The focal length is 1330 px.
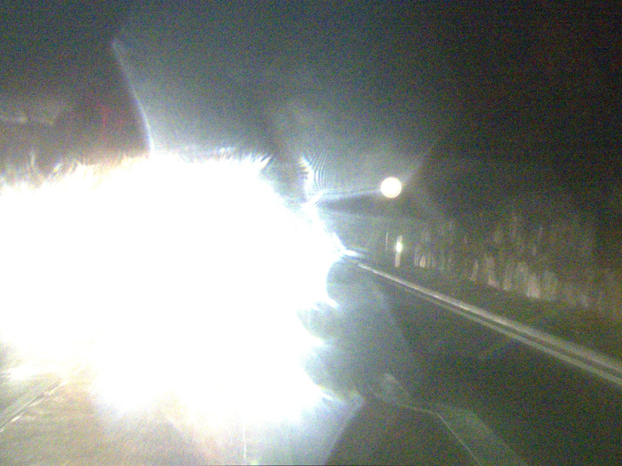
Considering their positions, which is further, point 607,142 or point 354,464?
point 607,142

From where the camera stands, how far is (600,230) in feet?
61.7

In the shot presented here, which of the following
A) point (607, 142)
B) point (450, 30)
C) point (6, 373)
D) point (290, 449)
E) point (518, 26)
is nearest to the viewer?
point (290, 449)

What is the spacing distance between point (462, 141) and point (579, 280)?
28609 mm

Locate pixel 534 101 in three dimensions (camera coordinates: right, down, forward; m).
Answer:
(6.96, -4.07, 41.47)

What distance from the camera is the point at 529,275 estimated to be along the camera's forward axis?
2309 cm

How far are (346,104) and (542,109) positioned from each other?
249 inches

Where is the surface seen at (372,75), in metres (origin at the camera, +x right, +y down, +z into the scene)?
(1.86, -4.75, 40.27)

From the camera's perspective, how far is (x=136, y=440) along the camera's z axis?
9360mm

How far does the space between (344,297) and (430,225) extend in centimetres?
336

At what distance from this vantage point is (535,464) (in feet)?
28.3

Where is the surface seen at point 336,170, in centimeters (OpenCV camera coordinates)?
(78, -190, 4044)

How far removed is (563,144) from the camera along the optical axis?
43999 millimetres

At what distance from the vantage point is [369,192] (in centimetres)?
4042

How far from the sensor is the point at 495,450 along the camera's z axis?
29.9ft

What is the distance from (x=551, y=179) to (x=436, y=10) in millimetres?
14278

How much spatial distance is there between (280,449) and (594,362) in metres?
6.44

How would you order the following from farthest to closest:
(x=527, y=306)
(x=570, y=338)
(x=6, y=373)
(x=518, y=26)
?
(x=518, y=26), (x=527, y=306), (x=570, y=338), (x=6, y=373)

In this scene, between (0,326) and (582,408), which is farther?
(0,326)

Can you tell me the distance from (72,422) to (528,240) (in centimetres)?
1519

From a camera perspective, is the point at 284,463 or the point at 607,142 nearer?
the point at 284,463

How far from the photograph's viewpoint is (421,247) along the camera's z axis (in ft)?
133

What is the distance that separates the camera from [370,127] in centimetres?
4037
